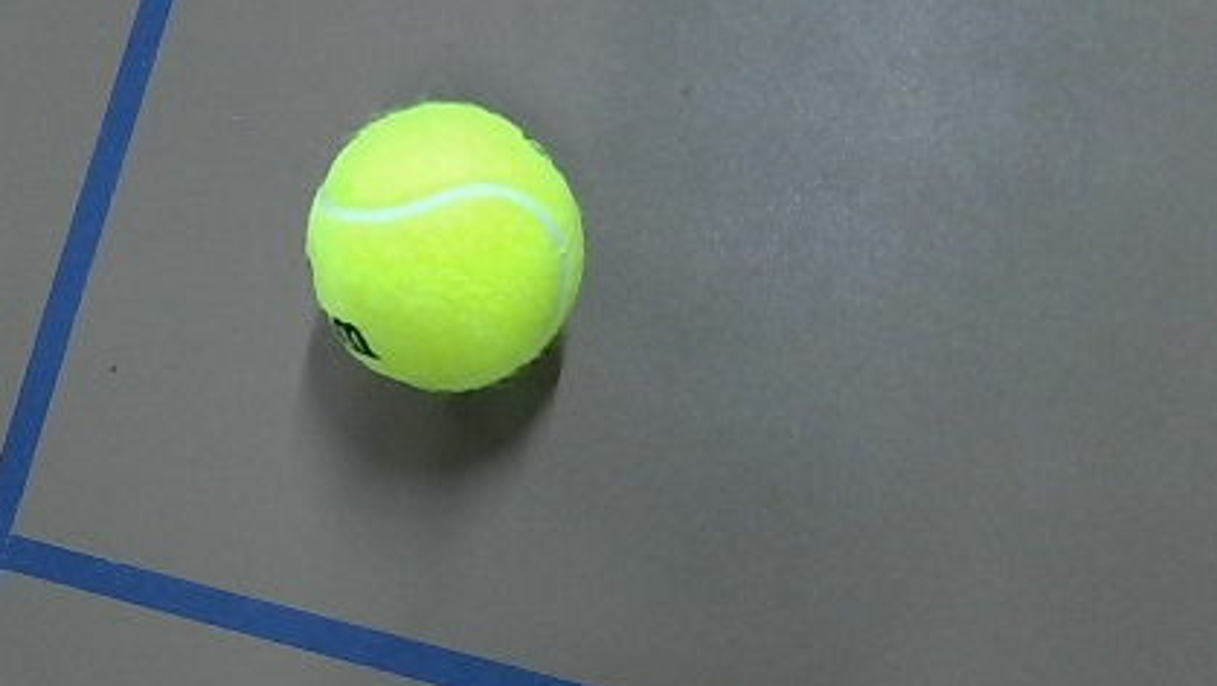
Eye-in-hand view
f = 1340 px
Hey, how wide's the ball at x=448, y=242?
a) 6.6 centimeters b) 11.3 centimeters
a)
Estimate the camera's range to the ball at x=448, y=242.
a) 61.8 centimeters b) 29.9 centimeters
b)
